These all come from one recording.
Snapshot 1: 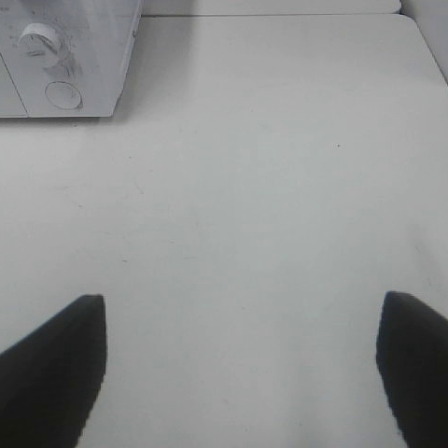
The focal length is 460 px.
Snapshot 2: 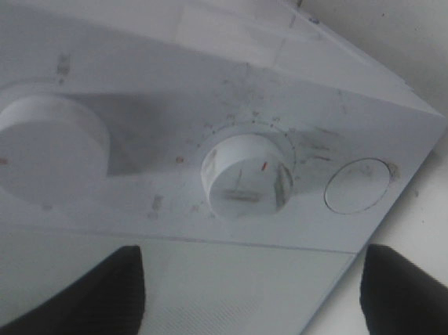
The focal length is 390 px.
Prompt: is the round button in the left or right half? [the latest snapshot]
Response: right

